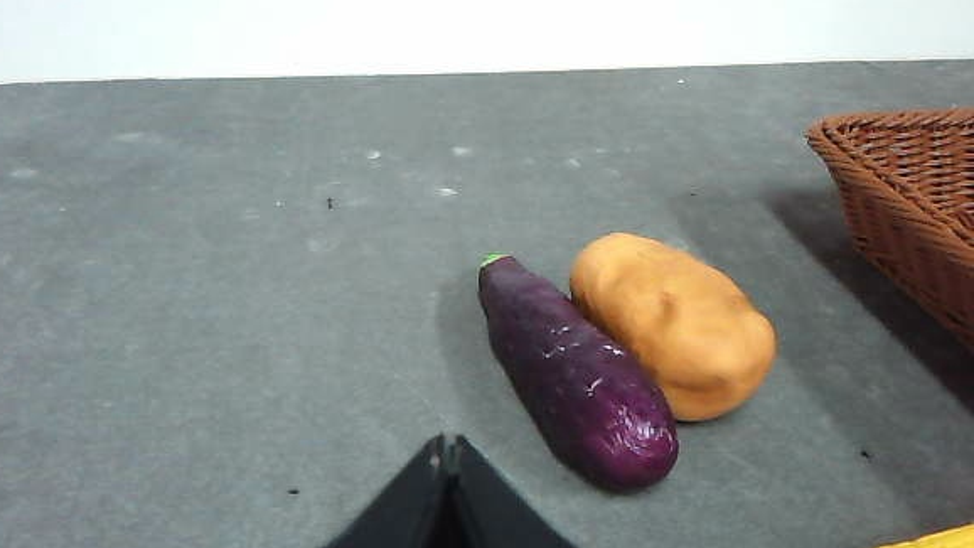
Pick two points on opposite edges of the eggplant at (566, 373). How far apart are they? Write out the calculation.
Real size ≈ 4.5 cm
Edge pixels: (526, 405), (611, 339)
Size in pixels = √((611 − 526)² + (405 − 339)²) = 108 px
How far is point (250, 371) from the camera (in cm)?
34.5
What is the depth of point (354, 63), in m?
0.72
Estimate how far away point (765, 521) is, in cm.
27.4
